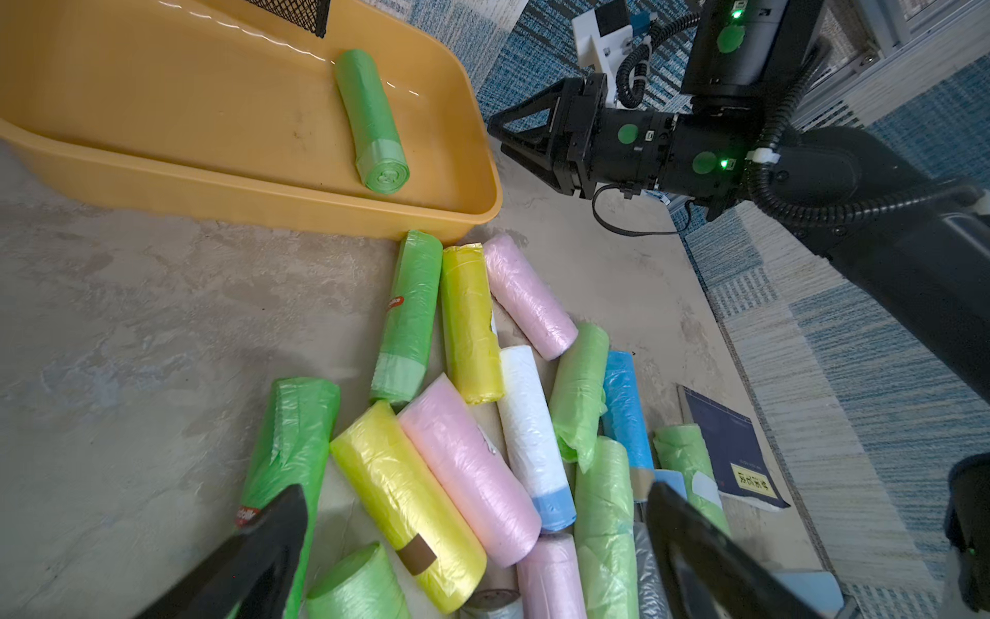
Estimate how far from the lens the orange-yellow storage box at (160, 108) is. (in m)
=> 0.275 metres.
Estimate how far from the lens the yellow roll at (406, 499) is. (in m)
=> 0.220 metres.
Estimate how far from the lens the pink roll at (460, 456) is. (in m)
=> 0.248 metres.
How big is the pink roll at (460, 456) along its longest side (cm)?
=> 13.2 centimetres.
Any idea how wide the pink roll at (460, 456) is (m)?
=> 0.046 metres.
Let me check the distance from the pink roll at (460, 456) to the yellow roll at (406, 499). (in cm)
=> 4.5 centimetres.
